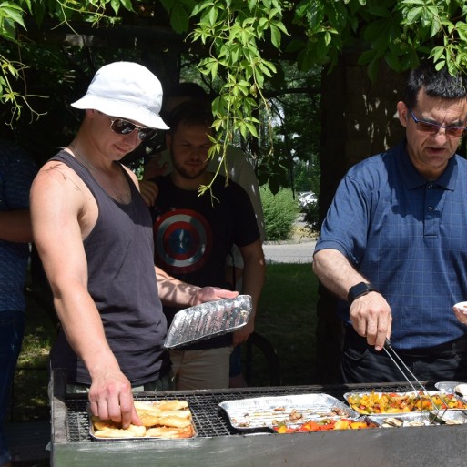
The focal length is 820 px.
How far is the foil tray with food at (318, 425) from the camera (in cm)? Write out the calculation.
Opposite edges: (273, 428), (374, 422)
Real size ≈ 27.8 cm
Size in pixels = √((374 - 273)² + (428 - 422)²) = 101 px
Depth = focal length · real size / size in pixels = 820 · 27.8 / 101 = 225.7 cm
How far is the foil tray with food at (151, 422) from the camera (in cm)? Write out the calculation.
Opposite edges: (91, 420), (192, 419)
Real size ≈ 26.7 cm
Size in pixels = √((192 - 91)² + (420 - 419)²) = 101 px
Depth = focal length · real size / size in pixels = 820 · 26.7 / 101 = 216.8 cm
